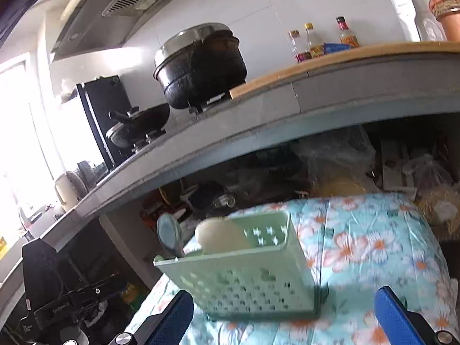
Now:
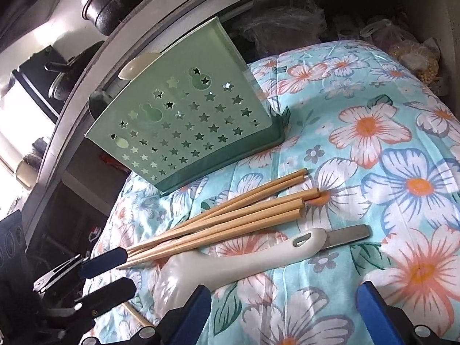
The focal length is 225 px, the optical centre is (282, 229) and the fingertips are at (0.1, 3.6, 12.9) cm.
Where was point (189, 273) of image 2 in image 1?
out of view
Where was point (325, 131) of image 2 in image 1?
[350, 327]
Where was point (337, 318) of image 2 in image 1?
out of view
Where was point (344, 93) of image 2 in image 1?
[373, 289]
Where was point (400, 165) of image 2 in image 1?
out of view
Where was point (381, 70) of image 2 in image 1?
[410, 259]
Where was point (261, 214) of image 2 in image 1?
out of view
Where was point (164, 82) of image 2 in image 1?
[238, 268]
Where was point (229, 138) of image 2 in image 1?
[277, 308]
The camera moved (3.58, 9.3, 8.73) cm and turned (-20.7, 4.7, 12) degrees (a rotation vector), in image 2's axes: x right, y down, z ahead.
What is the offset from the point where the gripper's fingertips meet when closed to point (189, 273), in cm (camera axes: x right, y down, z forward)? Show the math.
Match in image 1: out of view, so can't triangulate
Estimated depth ≈ 16.3 cm
Right of the camera ≈ -7.2 cm
Down from the camera ≈ 3.5 cm
From the fingertips = (right, down, depth) - fingertips = (-7.2, 3.5, 16.3) - (0.1, 3.6, 12.9) = (-7.3, -0.1, 3.4) cm
Would the fingertips close on that exact spot? no
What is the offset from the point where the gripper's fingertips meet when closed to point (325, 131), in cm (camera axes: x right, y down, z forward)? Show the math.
Match in image 1: (350, 327)
Lens distortion: too large to triangulate
Estimated depth ≈ 18.2 cm
Right of the camera ≈ 3.8 cm
Down from the camera ≈ -8.6 cm
From the fingertips = (right, down, depth) - fingertips = (3.8, -8.6, 18.2) - (0.1, 3.6, 12.9) = (3.7, -12.2, 5.3) cm
Would the fingertips close on that exact spot? no
